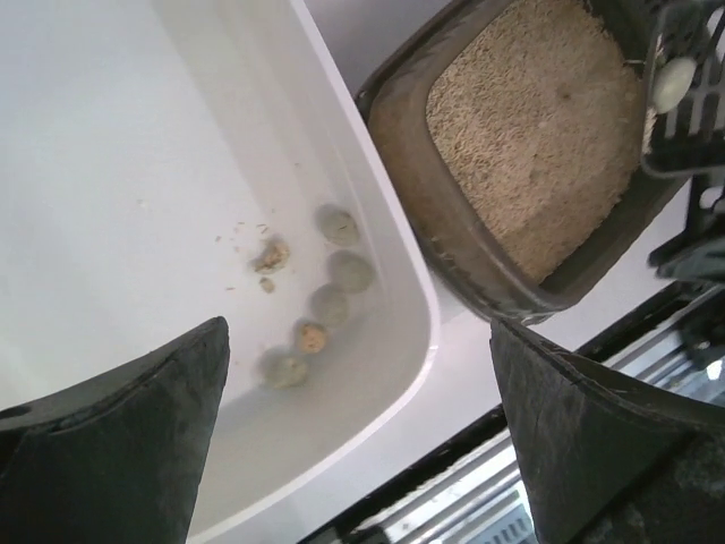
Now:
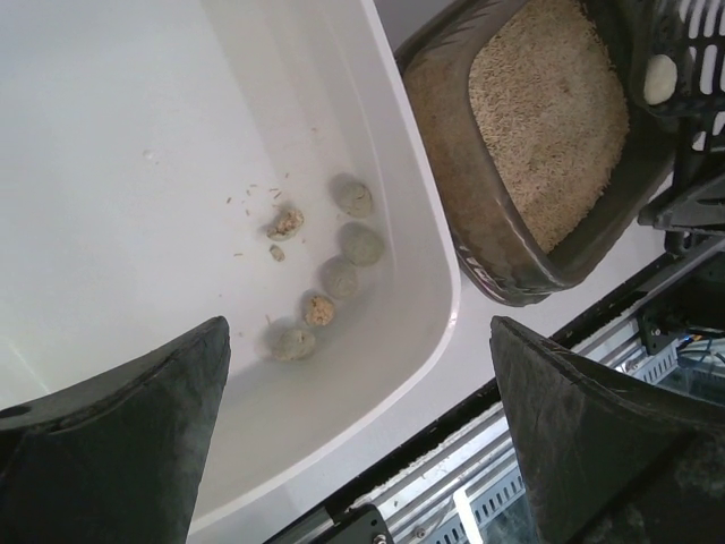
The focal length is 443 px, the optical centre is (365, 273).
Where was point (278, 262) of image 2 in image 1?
[268, 294]
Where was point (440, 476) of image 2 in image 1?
[452, 500]
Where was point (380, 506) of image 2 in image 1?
[387, 528]
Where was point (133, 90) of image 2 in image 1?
[124, 146]
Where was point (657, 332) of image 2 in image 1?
[704, 345]
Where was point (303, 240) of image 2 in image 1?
[292, 271]
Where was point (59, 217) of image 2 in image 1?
[67, 265]
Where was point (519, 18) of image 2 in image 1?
[507, 28]
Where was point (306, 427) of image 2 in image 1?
[291, 455]
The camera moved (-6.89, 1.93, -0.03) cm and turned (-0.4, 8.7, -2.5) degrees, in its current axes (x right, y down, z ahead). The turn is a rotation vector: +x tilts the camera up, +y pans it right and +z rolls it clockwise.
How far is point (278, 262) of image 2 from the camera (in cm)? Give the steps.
Match in image 1: (268, 294)
Lens distortion: small
With the camera's turn undone = (268, 294) rotated by (0.4, -8.7, 2.5) degrees = (194, 286)
Parallax in x = 194 − 278 = -84 px
Pixels from centre = 194 − 365 = -171 px
Depth = (focal length × move right − pixels from centre × move ahead) / parallax = (443 × (-6.89) − (-171) × (-0.03)) / (-84) = (-3052.27 − 5.13) / (-84) = -3057.4 / (-84) = 36.4 cm
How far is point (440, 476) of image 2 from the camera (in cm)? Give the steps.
Match in image 1: (452, 500)
Lens distortion: small
With the camera's turn undone = (452, 500) rotated by (0.4, -8.7, 2.5) degrees = (374, 495)
Parallax in x = 374 − 440 = -66 px
Pixels from centre = 374 − 365 = 9 px
Depth = (focal length × move right − pixels from centre × move ahead) / parallax = (443 × (-6.89) − 9 × (-0.03)) / (-66) = (-3052.27 − (-0.27)) / (-66) = -3052 / (-66) = 46.2 cm
